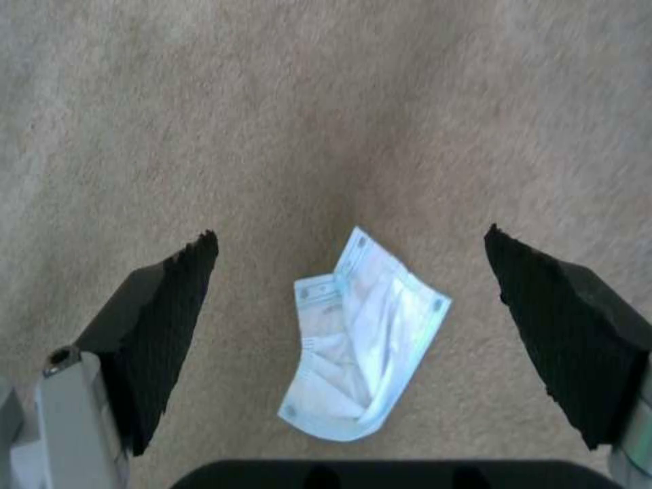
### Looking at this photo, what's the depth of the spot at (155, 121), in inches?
15

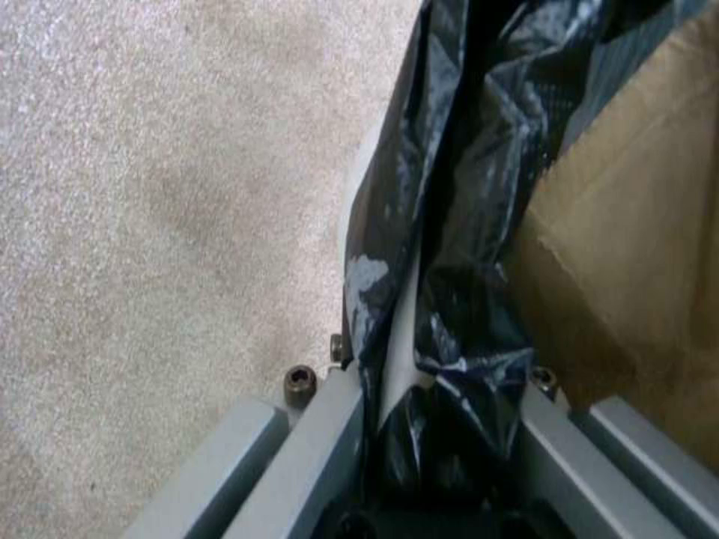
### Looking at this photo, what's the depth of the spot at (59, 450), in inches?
11

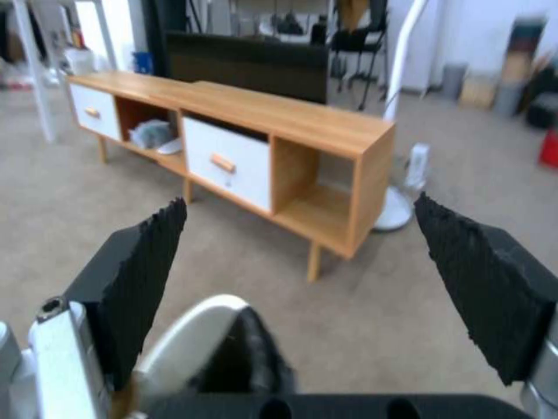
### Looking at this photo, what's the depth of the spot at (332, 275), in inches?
41

